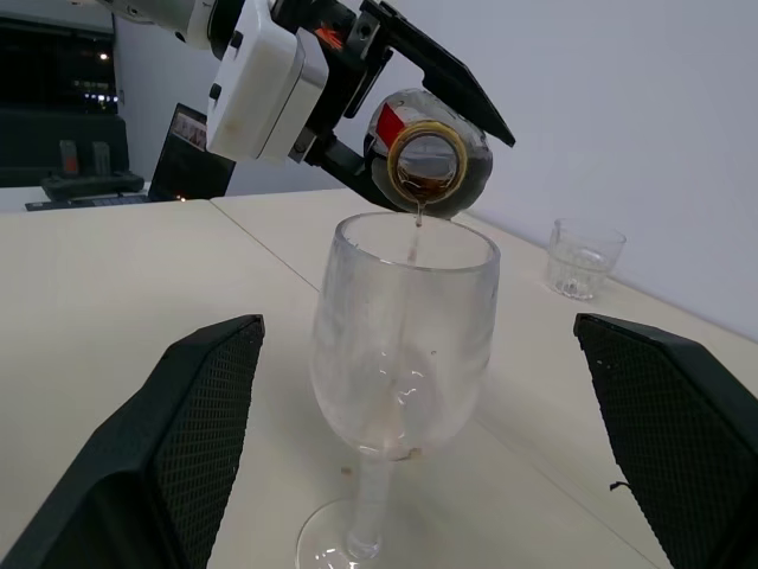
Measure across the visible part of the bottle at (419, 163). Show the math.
Actual span: about 4.3 cm
Endpoints: (392, 201), (457, 113)
Apparent span = sqrt((457 - 392)^2 + (201 - 113)^2) = 109 px
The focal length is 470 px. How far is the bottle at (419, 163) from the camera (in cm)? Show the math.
Depth = focal length * actual span / apparent span = 470 * 4.3 / 109 = 18.5 cm
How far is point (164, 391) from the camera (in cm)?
6.7
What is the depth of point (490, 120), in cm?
20.6
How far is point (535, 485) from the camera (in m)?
0.310
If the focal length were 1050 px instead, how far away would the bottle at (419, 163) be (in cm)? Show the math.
Depth = focal length * actual span / apparent span = 1050 * 4.3 / 109 = 41.4 cm
